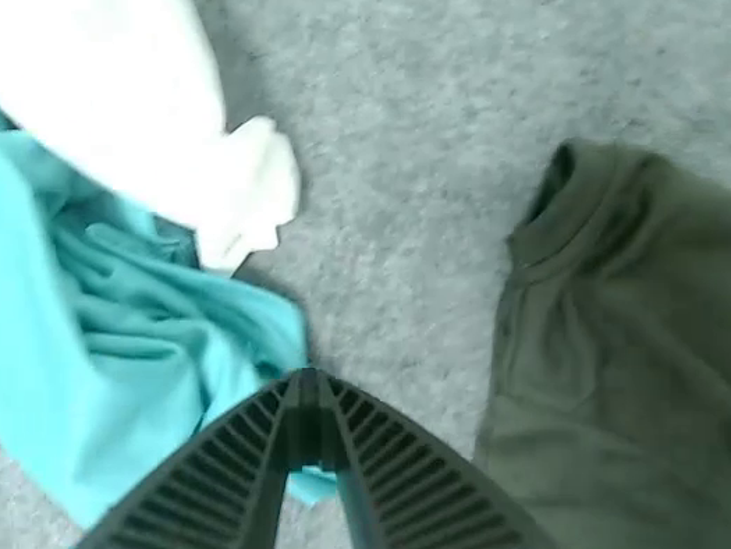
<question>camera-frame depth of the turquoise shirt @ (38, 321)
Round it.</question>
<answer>It's 22 cm away.</answer>
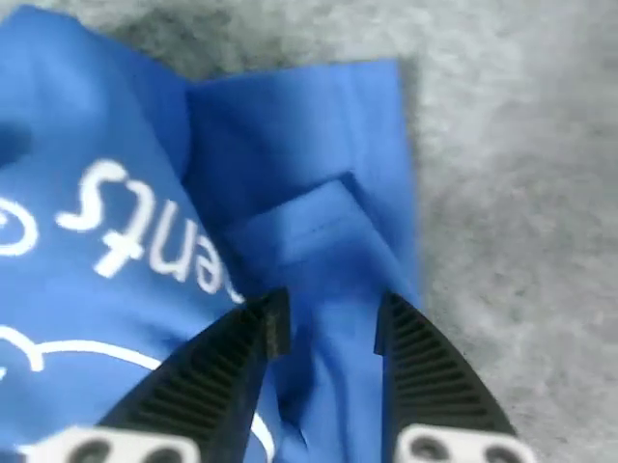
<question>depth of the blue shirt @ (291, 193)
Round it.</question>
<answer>It's 13 cm away.</answer>
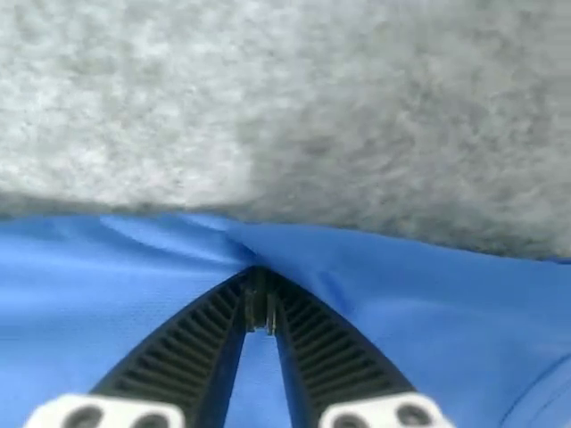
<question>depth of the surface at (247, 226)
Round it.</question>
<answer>It's 11 cm away.</answer>
